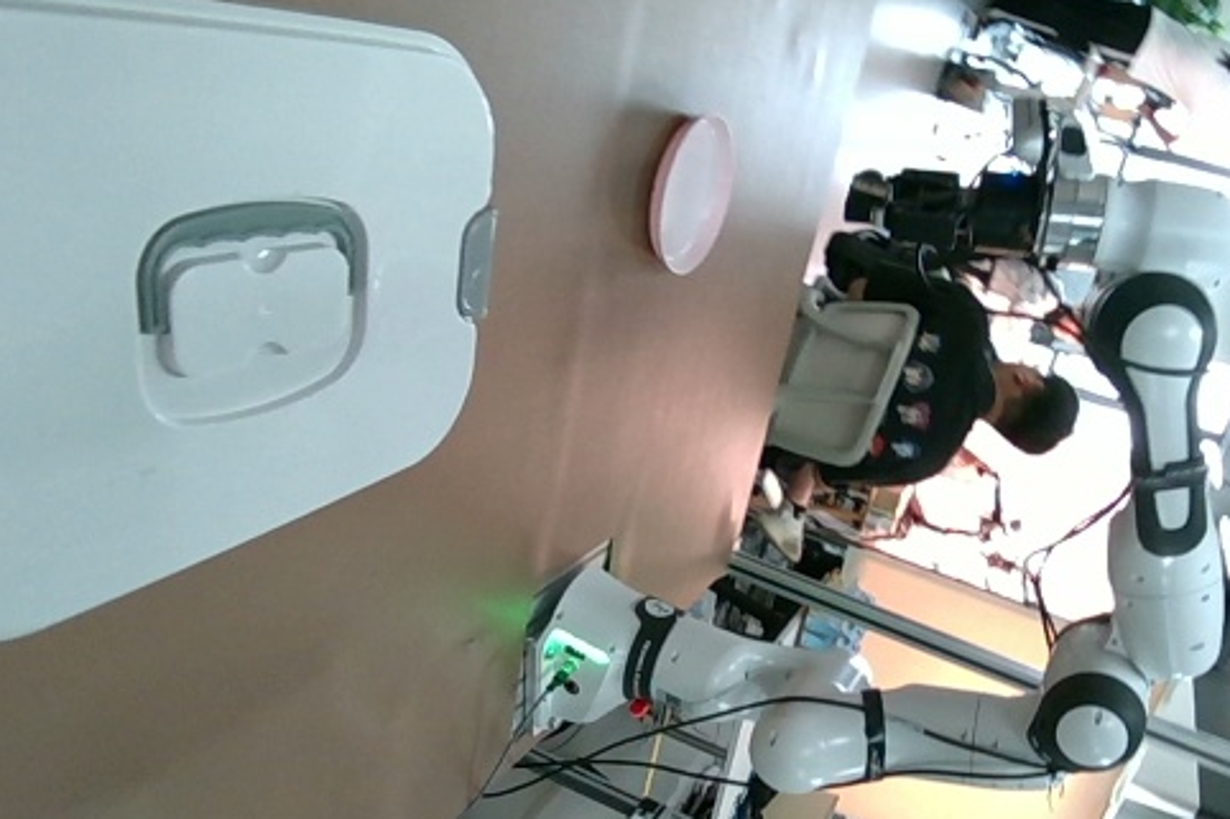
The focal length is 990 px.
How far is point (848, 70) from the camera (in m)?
1.54
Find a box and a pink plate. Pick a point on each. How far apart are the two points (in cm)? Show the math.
Box: pixel (174, 302), depth ≈ 39.5 cm
Pink plate: pixel (690, 190), depth ≈ 112.1 cm
Gap in the image plane ≈ 32.8 cm
Depth gap = 112.1 - 39.5 = 72.6 cm
Distance = √(gap in the image plane² + depth gap²) = √(32.8² + 72.6²) = 79.7 cm
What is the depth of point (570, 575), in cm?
121.5
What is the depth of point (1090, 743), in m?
0.89
